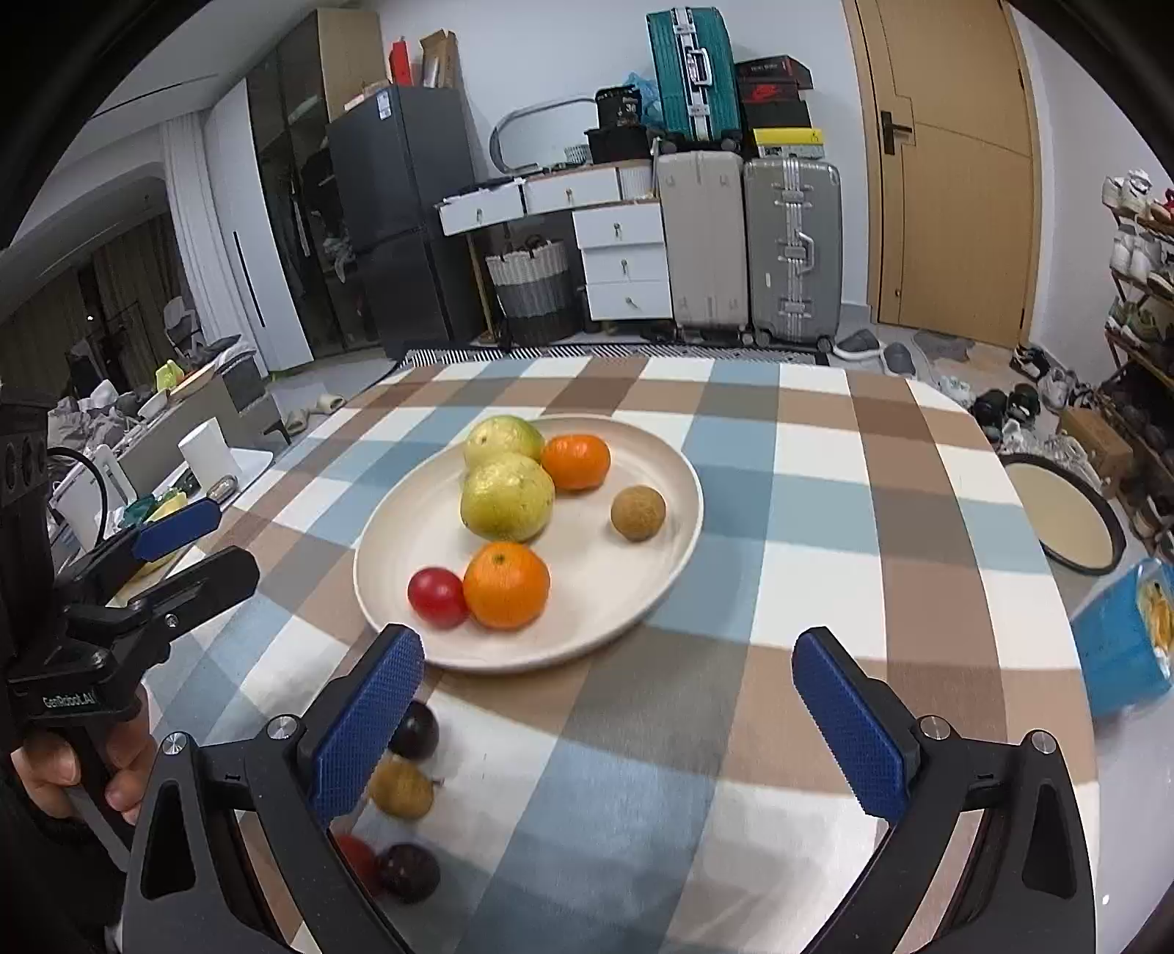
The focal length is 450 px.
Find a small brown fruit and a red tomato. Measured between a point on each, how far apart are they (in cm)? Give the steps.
Small brown fruit: pixel (638, 514), depth ≈ 23.6 cm
Red tomato: pixel (437, 599), depth ≈ 20.3 cm
Difference in the image plane ≈ 10.6 cm
Depth difference = 23.6 − 20.3 = 3.3 cm
Total distance = √(difference in the image plane² + depth difference²) = √(10.6² + 3.3²) = 11.1 cm
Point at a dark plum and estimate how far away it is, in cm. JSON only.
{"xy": [416, 730], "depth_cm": 15.6}
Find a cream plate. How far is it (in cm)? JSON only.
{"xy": [660, 557], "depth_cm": 23.3}
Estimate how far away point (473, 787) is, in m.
0.153
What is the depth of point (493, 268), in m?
1.864
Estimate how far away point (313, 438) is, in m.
0.455
